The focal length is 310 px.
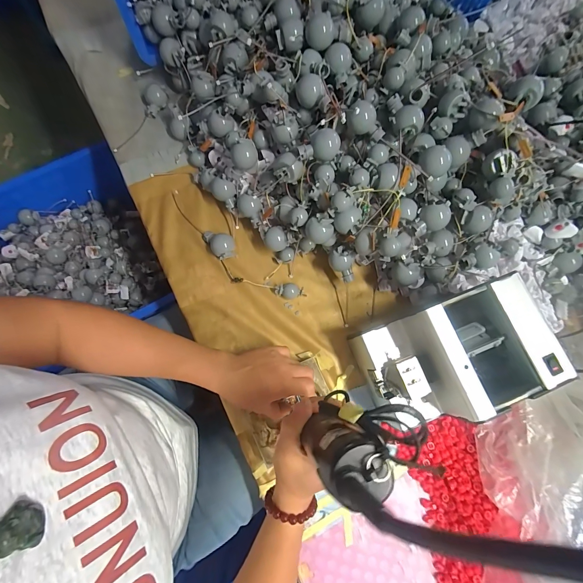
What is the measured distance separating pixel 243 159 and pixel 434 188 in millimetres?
264

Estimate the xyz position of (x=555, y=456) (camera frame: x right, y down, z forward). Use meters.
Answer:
(0.323, 0.202, 0.375)

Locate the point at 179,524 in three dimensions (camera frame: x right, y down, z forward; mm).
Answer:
(-139, 288, 379)

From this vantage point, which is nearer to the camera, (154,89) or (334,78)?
(334,78)

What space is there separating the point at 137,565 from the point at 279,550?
127 mm

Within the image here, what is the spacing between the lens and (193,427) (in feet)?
1.479

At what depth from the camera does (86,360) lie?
32.6cm

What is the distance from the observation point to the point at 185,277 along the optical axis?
1.538 feet

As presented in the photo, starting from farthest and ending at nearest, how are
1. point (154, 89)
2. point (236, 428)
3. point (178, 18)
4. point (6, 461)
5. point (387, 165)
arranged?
point (154, 89), point (178, 18), point (236, 428), point (387, 165), point (6, 461)

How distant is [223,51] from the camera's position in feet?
1.519

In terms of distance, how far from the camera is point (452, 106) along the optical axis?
0.387m

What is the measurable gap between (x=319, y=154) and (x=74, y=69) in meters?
0.586

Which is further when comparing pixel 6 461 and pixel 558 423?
pixel 558 423

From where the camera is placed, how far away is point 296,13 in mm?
428

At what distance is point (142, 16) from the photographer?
0.496 m

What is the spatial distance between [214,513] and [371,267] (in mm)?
443

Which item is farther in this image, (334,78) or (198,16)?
(198,16)

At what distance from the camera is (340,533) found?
0.401 metres

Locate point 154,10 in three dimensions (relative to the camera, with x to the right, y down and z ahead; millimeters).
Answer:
(-220, -451, 492)

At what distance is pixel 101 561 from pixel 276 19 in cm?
60.6

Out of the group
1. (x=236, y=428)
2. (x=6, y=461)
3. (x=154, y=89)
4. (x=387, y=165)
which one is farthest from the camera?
(x=154, y=89)

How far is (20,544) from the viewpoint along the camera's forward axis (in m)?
0.173

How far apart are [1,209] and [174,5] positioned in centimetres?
62.4
